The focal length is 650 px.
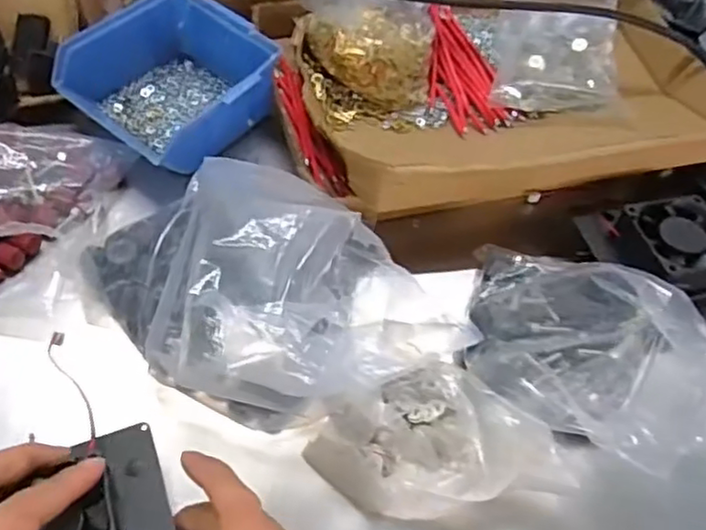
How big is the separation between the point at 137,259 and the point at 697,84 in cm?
48.2

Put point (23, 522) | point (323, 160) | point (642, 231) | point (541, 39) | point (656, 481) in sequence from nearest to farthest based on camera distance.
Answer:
point (23, 522), point (656, 481), point (642, 231), point (323, 160), point (541, 39)

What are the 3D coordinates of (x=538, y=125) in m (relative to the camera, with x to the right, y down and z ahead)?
(0.147, -0.112, 0.544)

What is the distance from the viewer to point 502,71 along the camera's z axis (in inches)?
21.84

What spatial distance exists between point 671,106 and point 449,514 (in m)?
0.397

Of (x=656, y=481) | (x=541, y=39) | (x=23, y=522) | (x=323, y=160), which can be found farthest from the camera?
(x=541, y=39)

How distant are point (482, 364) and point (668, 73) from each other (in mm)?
359

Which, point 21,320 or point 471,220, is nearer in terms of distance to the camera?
point 21,320

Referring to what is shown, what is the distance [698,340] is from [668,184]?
0.656ft

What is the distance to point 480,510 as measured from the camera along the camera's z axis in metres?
0.401

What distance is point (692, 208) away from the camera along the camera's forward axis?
1.535 feet

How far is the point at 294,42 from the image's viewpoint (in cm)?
54.2

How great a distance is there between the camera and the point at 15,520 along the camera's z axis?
0.266 m

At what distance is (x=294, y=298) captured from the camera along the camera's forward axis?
0.929 ft

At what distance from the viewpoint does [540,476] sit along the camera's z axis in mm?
373

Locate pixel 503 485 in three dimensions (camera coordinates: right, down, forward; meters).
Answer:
(0.082, 0.122, 0.369)

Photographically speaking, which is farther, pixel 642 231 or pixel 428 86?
pixel 428 86

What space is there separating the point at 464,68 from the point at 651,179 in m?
0.177

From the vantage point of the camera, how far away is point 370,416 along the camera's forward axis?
37.5 cm

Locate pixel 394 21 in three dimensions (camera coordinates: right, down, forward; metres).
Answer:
(0.032, -0.200, 0.543)

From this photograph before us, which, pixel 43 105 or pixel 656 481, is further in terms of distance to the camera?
pixel 43 105

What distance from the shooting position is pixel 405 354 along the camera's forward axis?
1.160 ft

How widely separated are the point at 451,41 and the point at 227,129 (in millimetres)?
224
